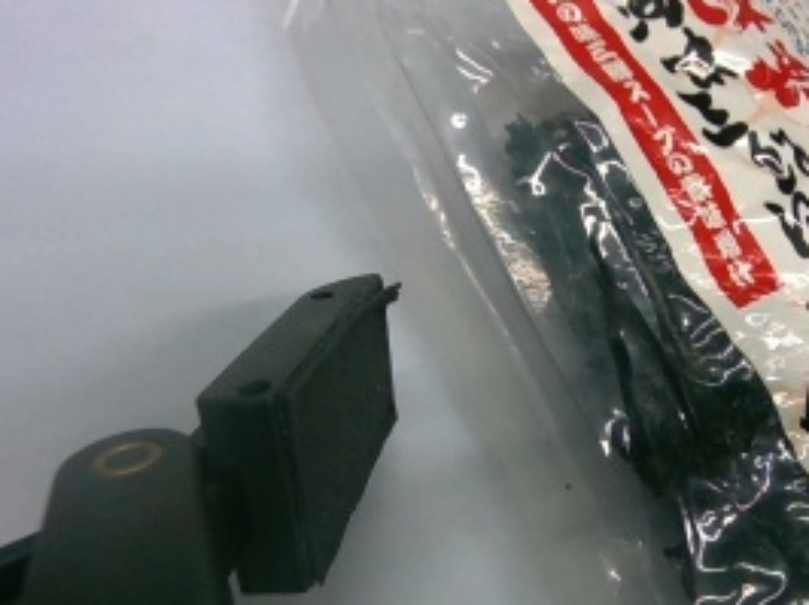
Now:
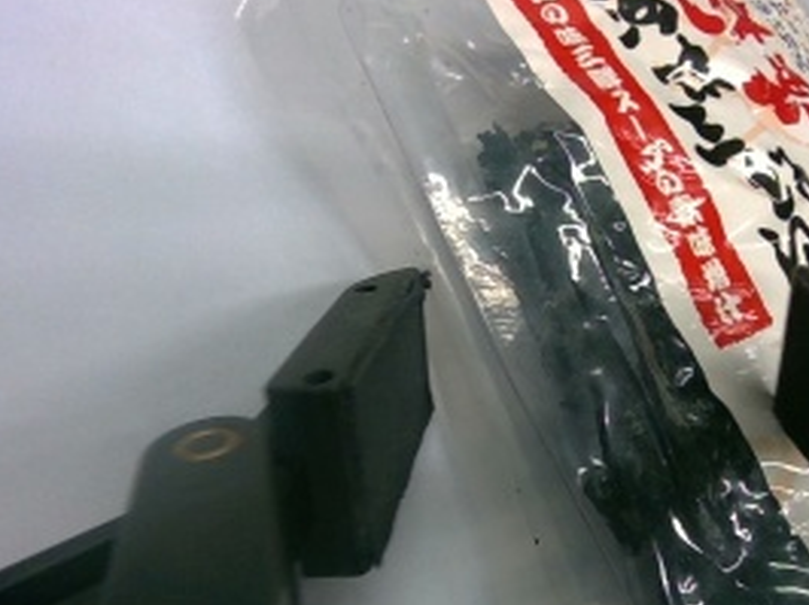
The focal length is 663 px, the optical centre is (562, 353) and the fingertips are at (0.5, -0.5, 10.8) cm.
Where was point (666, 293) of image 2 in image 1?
[681, 261]
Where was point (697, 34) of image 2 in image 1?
[702, 26]
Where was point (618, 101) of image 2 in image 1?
[631, 92]
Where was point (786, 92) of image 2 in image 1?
[786, 77]
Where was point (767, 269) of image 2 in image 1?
[775, 239]
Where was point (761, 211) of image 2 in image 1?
[766, 187]
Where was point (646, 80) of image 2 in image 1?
[655, 71]
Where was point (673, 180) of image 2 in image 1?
[684, 161]
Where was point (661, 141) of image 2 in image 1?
[671, 128]
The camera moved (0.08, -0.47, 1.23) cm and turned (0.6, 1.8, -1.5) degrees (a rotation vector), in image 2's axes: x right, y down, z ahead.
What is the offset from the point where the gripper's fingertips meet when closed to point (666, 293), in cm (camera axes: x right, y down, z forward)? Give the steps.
In image 1: (681, 261)
Lens distortion: small
Without the rotation = (681, 261) rotated by (-0.6, -1.8, 1.5) degrees = (662, 271)
Shift in y = 271 - 293 = -22 px
Pixels from centre = 271 - 353 = -82 px
Depth = (focal length * move down - pixels from centre * move ahead) / shift = (663 * (-0.47) - (-82) * 1.23) / (-22) = (-311.61 - (-100.86)) / (-22) = -210.75 / (-22) = 9.6 cm
Right of the camera = (x - centre x) * depth / focal length = (666 - 562) * 9.6 / 663 = 1.5 cm
Down from the camera = (y - centre y) * depth / focal length = (293 - 353) * 9.6 / 663 = -0.9 cm
From the fingertips = (right, down, depth) - fingertips = (1.5, -0.9, 9.6) - (0.5, -0.5, 10.8) = (1.0, -0.4, -1.2) cm
Would closing now pinch that exact spot? yes
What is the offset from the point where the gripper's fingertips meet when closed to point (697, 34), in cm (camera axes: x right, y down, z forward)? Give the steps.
In image 1: (702, 26)
Lens distortion: small
Without the rotation = (702, 26) rotated by (-0.6, -1.8, 1.5) degrees = (688, 40)
Shift in x = 688 - 697 = -9 px, too small to triangulate
Depth by eye ~ 13.5 cm
Right of the camera = (x - centre x) * depth / focal length = (697 - 562) * 13.5 / 663 = 2.7 cm
Down from the camera = (y - centre y) * depth / focal length = (34 - 353) * 13.5 / 663 = -6.5 cm
From the fingertips = (right, down, depth) - fingertips = (2.7, -6.5, 13.5) - (0.5, -0.5, 10.8) = (2.2, -6.0, 2.7) cm
Would closing now pinch that exact spot? no
